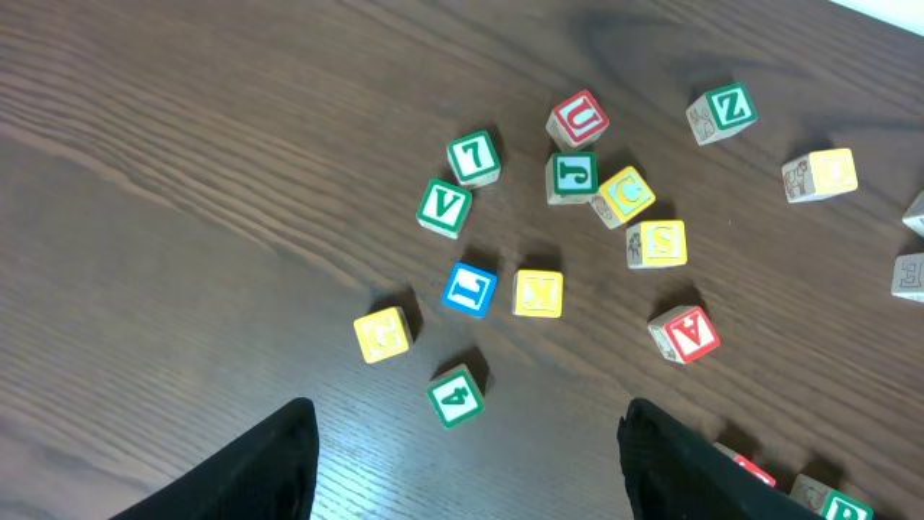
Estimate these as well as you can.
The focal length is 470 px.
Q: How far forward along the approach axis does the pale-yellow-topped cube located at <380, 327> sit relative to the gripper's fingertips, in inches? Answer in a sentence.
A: Projected onto the approach axis, the distance from the fingertips to the pale-yellow-topped cube located at <380, 327> comes to 7.4 inches.
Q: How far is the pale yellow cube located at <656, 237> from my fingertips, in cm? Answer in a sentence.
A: The distance from the fingertips to the pale yellow cube located at <656, 237> is 26.1 centimeters.
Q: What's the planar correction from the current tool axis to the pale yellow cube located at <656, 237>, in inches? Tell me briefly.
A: You'd move 5.1 inches to the right and 2.1 inches down.
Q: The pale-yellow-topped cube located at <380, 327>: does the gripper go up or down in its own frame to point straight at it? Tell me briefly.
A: You'd move down.
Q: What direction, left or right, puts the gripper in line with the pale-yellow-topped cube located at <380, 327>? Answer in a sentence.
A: The pale-yellow-topped cube located at <380, 327> is positioned to the gripper's left.
